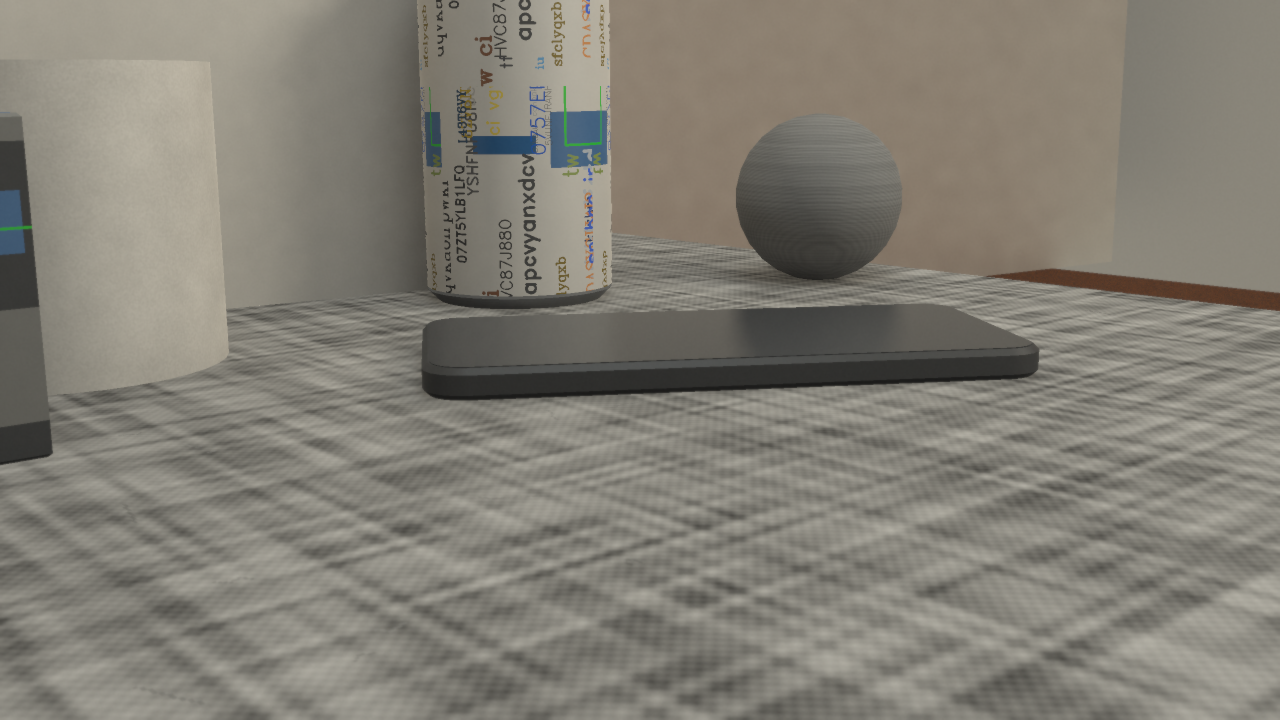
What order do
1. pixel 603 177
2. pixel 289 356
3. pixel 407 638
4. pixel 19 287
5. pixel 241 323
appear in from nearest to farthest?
1. pixel 407 638
2. pixel 19 287
3. pixel 289 356
4. pixel 241 323
5. pixel 603 177

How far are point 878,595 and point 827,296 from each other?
295 mm

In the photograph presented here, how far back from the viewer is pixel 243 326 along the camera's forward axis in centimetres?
44.0

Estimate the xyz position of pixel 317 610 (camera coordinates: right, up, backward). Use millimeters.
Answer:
(-47, -37, -202)

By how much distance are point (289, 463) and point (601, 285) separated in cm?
21.6

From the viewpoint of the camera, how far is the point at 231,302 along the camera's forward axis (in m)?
0.476

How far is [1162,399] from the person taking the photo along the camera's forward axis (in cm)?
33.2

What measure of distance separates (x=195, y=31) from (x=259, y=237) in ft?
0.233

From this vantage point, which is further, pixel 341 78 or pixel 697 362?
pixel 341 78

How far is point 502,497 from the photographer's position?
0.256 m

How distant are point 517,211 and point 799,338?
13.1 centimetres

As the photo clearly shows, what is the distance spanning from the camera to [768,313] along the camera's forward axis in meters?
0.408

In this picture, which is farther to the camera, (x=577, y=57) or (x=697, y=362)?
(x=577, y=57)

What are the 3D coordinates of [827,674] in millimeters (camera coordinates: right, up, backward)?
(24, -41, -179)

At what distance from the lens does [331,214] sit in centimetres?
49.1

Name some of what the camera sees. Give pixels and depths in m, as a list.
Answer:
- ball (819, 196): 0.499 m

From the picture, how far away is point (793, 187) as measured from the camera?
501 mm

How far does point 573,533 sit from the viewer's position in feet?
0.773
